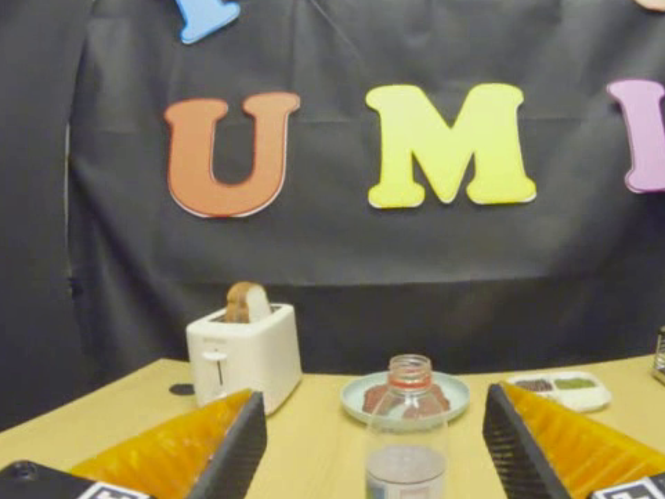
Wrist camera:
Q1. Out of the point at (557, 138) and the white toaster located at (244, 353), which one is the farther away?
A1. The point at (557, 138)

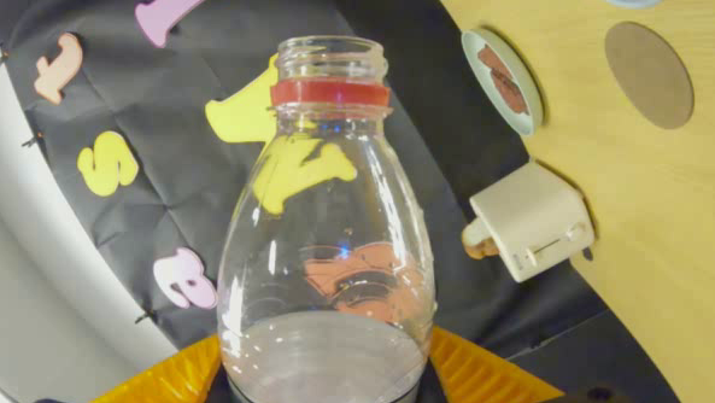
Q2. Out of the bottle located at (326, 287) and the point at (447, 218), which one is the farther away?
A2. The point at (447, 218)

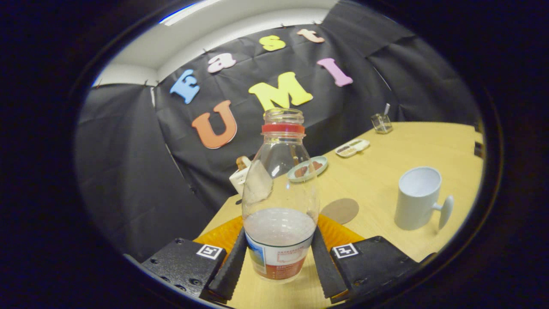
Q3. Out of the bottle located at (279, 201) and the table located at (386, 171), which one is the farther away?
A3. The table

